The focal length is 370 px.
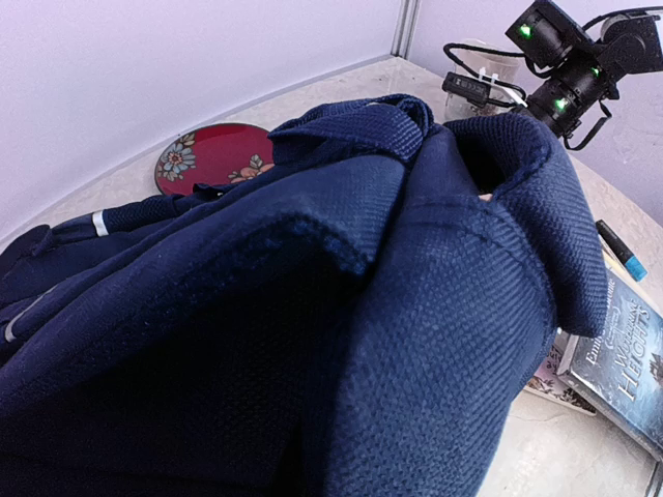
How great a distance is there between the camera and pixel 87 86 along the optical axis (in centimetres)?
33.1

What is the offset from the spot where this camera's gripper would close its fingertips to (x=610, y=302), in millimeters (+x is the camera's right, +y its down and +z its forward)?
(273, 2, 192)

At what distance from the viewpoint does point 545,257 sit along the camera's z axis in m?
0.057

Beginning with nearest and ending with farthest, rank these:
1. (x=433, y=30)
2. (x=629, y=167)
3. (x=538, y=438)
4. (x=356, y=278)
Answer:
(x=356, y=278) → (x=538, y=438) → (x=629, y=167) → (x=433, y=30)

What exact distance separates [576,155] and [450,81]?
0.415 m

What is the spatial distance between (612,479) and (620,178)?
22.00 inches

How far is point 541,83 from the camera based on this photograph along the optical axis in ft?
1.854

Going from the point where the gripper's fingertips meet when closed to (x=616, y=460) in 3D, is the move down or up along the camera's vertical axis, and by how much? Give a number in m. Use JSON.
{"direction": "down", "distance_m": 0.154}

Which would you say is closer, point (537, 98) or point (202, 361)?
point (202, 361)

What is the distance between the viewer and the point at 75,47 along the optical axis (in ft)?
0.945

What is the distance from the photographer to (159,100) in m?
0.422

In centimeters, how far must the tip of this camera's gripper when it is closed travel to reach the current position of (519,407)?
25.8

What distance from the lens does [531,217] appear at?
0.184ft

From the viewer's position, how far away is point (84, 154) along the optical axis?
381mm

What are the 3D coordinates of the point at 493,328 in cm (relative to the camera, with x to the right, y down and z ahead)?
(2.5, 1.3, 5.3)

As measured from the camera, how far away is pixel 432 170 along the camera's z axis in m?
0.066

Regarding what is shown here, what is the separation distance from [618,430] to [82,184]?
2.257 feet

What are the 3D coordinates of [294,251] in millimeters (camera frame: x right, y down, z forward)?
(-6, 0, 60)

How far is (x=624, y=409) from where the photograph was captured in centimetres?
22.1

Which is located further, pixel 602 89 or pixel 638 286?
pixel 638 286

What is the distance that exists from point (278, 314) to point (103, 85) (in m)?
0.438

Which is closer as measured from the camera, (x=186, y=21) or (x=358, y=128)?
(x=358, y=128)

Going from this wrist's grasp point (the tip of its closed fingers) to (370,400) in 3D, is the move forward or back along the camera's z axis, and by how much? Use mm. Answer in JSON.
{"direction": "back", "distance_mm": 47}

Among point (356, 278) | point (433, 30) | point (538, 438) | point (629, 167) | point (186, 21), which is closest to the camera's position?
point (356, 278)

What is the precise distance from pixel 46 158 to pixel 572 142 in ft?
2.787

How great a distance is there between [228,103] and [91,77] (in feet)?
0.738

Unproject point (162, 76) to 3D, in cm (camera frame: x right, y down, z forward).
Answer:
(-22.0, -22.3, 40.2)
